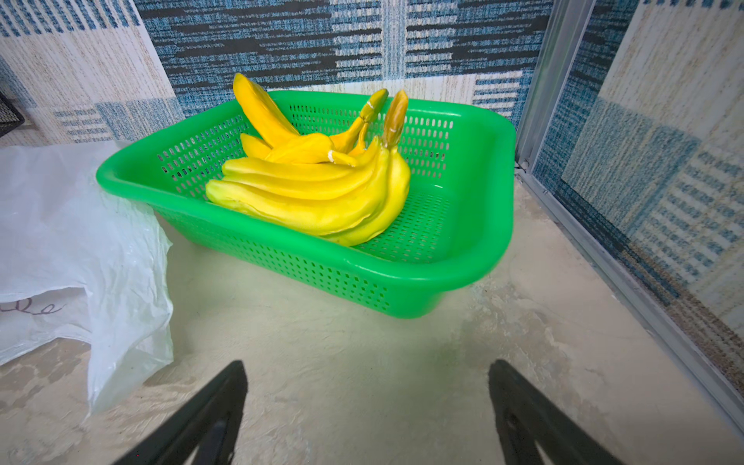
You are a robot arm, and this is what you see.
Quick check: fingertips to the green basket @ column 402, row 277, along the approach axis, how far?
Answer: 5.4 cm
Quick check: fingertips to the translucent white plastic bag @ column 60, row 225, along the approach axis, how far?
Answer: 12.8 cm
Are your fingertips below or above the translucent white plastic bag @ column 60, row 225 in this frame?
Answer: below
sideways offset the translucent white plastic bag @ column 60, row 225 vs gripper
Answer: 25.3 cm left
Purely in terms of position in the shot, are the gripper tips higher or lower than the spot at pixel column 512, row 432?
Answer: higher
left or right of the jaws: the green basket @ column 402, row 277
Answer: right
